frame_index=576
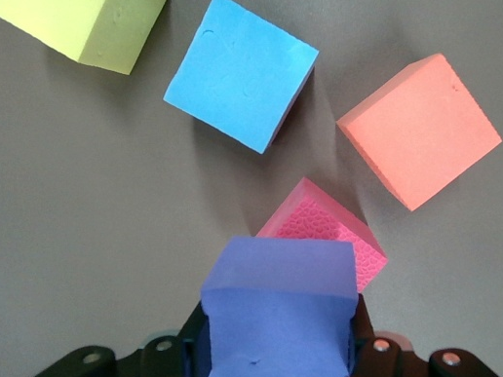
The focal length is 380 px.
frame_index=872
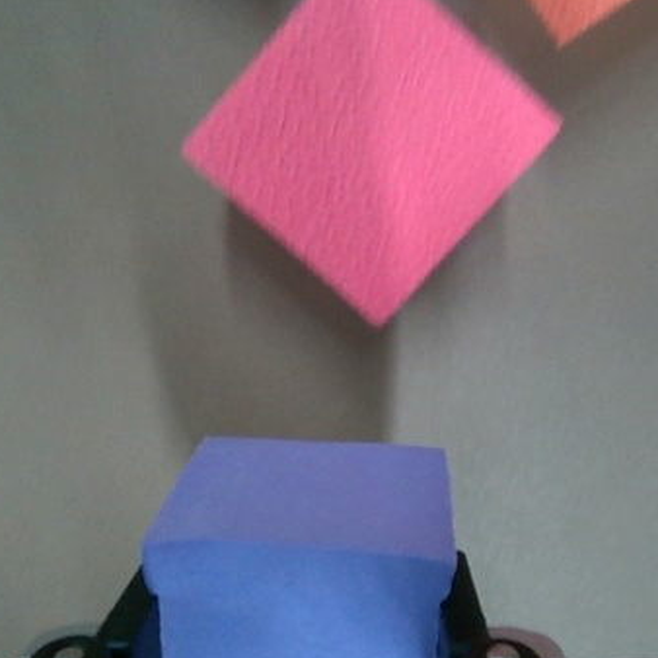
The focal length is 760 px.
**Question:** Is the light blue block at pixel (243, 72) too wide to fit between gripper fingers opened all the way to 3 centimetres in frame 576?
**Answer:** Yep.

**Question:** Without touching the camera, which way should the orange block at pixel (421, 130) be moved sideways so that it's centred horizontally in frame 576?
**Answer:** Left.

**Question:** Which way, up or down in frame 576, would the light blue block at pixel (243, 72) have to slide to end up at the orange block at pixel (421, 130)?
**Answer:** Down.

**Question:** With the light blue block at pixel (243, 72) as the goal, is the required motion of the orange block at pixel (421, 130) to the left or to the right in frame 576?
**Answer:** Left.

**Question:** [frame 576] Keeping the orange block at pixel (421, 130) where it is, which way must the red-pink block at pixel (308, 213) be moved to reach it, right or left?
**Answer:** Right.

